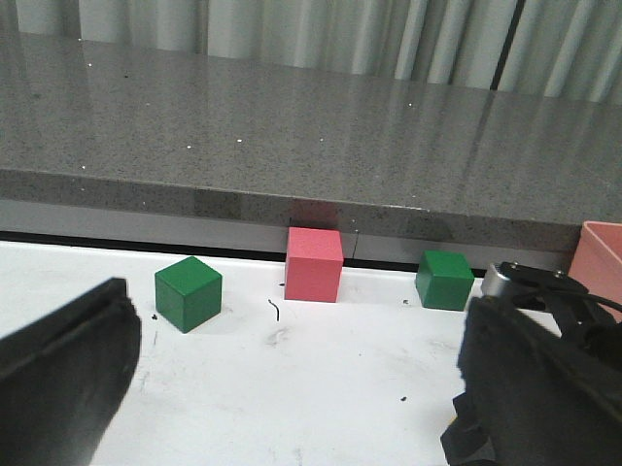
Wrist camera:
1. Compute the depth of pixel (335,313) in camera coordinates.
~53.0 cm.
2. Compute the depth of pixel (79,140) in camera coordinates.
~61.2 cm.
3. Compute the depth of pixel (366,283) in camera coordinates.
~58.3 cm.
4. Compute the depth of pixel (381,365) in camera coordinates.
~47.4 cm.
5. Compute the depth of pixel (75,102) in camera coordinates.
~72.3 cm.
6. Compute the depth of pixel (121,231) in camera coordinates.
~57.7 cm.
